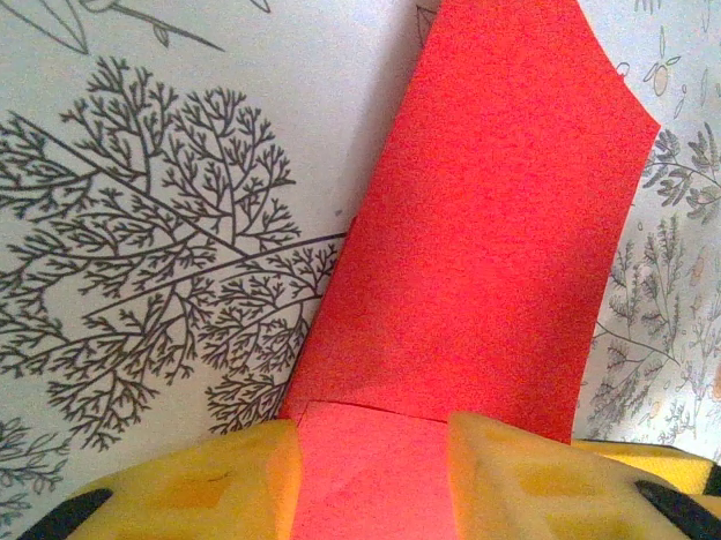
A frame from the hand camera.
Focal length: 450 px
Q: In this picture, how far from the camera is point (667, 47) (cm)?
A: 14.5 cm
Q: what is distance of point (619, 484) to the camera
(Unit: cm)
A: 6.2 cm
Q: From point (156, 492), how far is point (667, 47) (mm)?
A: 185 mm
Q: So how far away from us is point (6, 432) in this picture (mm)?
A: 64 mm
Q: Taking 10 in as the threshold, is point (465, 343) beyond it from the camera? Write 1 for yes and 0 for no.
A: 0
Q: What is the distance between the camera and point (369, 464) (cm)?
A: 10.6 cm
